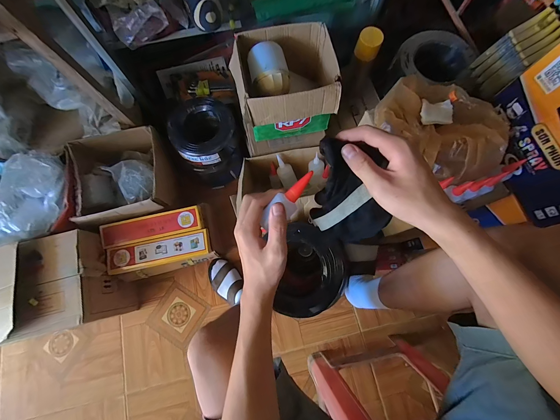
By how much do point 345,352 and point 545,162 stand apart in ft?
2.386

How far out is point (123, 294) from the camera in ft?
2.575

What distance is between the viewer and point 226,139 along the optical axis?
808mm

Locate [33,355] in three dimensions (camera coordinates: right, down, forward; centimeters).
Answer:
(-83.0, 49.2, 82.9)

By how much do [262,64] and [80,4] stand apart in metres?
0.490

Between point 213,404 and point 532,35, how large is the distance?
912 millimetres

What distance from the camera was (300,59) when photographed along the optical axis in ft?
2.318

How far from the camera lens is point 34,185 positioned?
66.9 cm

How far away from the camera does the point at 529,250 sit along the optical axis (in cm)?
27.6

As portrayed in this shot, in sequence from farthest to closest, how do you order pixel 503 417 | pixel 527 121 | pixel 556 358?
pixel 527 121 > pixel 503 417 > pixel 556 358

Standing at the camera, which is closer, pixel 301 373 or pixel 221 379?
pixel 221 379

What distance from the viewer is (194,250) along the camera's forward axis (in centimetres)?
74.2

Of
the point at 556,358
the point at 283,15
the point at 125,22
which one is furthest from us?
the point at 283,15

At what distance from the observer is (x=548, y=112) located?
1.394ft

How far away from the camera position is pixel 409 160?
24.4cm

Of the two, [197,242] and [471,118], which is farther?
[197,242]

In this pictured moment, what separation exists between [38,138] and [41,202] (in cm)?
27.6

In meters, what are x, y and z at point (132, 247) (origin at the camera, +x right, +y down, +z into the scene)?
(-0.446, 0.114, 0.742)

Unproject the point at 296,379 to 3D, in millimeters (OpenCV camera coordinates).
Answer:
(54, 560, 812)

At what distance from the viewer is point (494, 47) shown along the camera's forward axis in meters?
0.581

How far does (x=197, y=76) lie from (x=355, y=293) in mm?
944

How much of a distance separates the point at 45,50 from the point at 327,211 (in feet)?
2.177

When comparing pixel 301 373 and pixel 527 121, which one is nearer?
pixel 527 121
